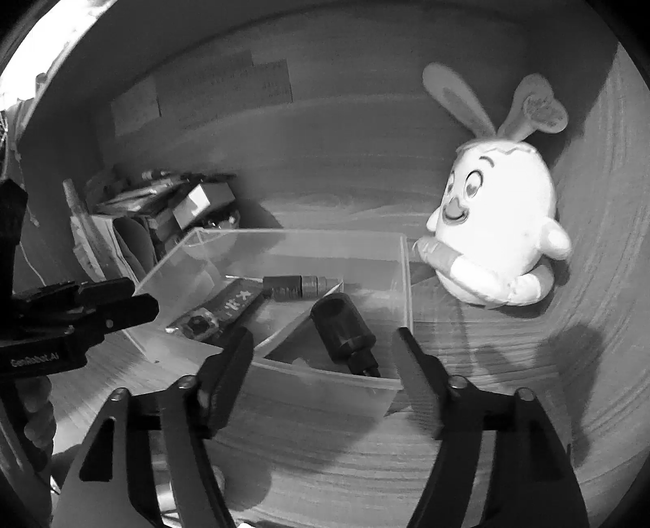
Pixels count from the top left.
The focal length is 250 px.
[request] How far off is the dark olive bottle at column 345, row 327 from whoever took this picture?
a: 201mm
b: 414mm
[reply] a
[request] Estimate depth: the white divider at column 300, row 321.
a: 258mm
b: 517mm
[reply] a
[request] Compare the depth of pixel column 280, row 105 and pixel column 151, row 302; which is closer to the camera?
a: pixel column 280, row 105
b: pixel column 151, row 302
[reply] b
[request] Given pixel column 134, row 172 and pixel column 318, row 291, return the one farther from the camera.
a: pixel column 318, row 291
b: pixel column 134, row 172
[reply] b
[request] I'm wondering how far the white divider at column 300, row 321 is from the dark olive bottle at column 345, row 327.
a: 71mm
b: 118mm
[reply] a
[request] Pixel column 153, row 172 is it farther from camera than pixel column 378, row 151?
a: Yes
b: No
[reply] a
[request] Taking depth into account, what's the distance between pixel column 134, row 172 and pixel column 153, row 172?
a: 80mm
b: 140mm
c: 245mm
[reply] a
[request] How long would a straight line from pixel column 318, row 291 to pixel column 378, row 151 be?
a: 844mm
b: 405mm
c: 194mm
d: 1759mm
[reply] c
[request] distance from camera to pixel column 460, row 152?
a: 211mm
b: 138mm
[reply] a
